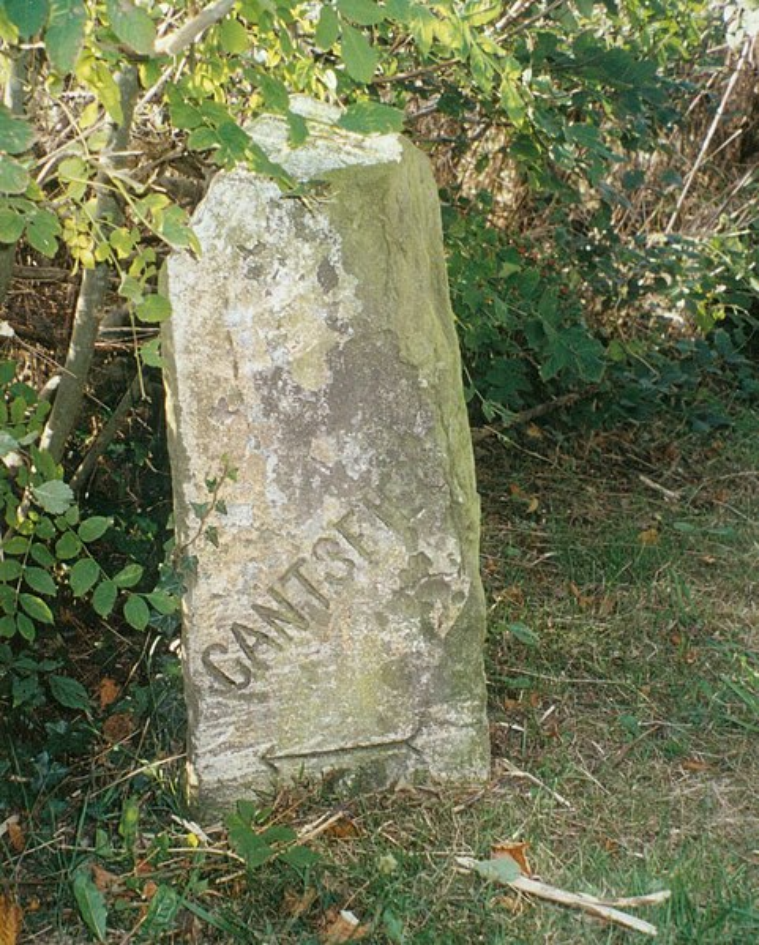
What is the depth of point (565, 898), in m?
2.201
